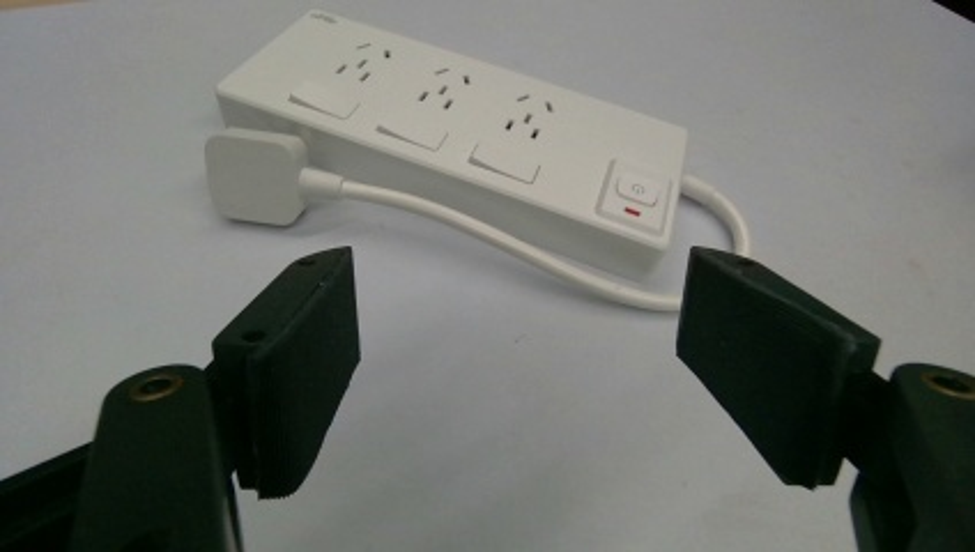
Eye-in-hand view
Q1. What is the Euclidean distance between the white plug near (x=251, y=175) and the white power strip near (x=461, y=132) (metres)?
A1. 0.09

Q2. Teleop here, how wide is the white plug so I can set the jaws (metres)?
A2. 0.04

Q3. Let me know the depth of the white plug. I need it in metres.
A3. 0.20

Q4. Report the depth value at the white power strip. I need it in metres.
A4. 0.23

